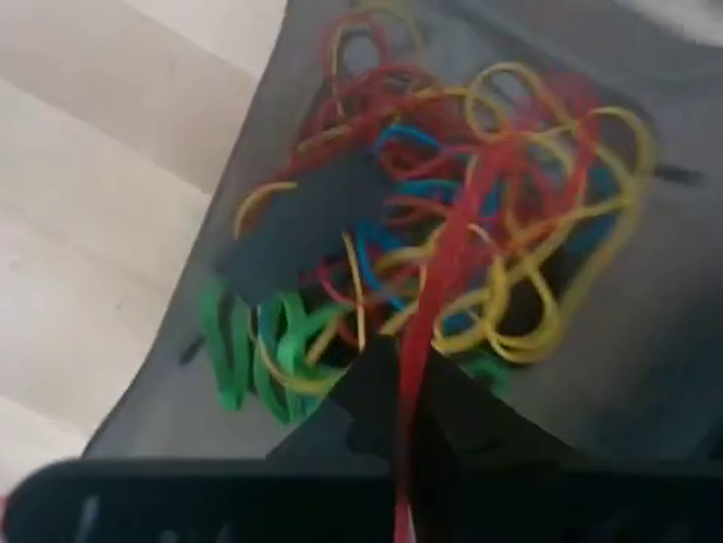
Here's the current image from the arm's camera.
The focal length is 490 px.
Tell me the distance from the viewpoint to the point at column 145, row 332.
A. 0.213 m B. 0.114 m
A
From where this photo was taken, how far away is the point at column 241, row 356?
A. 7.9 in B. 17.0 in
A
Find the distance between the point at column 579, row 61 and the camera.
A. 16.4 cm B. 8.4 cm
A
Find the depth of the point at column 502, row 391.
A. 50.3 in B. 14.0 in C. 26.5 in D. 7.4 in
D
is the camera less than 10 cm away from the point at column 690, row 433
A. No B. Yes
A
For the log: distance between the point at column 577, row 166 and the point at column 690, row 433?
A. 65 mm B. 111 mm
B
